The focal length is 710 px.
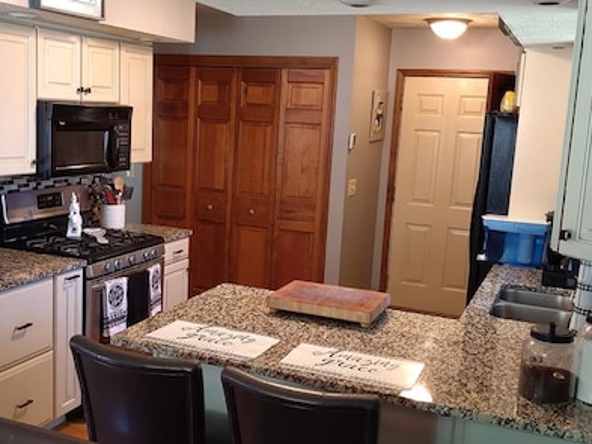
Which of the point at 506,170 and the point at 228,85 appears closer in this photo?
the point at 506,170

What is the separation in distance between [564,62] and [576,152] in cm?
180

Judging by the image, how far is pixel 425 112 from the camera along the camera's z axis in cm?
574

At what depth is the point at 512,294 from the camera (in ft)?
11.0

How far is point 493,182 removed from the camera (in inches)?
157

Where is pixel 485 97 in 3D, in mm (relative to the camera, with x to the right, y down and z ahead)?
(1453, -959, 5557)

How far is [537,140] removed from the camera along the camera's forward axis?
147 inches

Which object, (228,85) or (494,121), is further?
(228,85)

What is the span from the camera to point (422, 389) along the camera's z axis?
2015 mm

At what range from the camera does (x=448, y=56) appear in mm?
5512

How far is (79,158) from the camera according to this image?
3.78 meters

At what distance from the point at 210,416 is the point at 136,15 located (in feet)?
7.35

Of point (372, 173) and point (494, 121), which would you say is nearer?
point (494, 121)

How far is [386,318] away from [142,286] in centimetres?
166

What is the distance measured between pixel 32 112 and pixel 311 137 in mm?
2114

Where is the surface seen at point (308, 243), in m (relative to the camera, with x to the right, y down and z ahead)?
(0.08, 0.15, 5.11)

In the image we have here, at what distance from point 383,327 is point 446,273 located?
3390 mm

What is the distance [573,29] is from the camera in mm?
2952

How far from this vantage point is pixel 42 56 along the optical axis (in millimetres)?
3480

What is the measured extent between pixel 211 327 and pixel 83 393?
0.55 m

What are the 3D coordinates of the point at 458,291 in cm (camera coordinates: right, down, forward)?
(132, 56, 583)

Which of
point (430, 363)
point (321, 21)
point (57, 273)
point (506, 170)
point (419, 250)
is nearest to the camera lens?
point (430, 363)

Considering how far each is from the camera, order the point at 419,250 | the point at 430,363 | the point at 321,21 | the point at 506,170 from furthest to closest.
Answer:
the point at 419,250 > the point at 321,21 > the point at 506,170 > the point at 430,363
